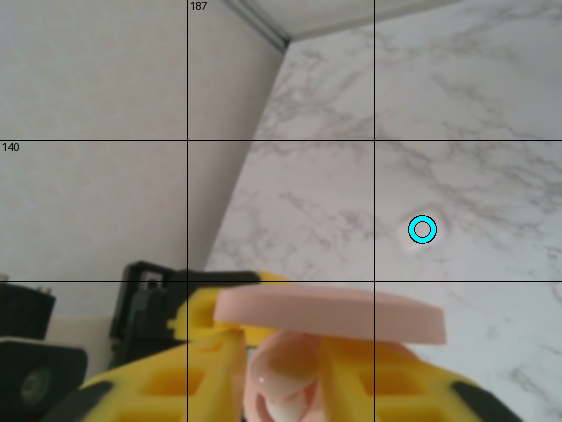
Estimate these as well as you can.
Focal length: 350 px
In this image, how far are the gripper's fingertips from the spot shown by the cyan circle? about 354 mm
